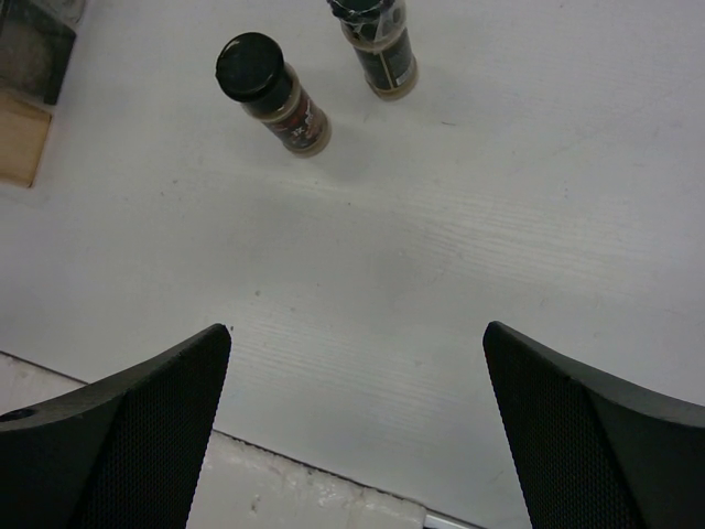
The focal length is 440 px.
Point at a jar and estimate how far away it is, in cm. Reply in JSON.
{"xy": [253, 74], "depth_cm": 23.9}
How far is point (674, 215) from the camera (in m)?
0.28
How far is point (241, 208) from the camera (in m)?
0.35
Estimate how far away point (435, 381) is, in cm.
30.9
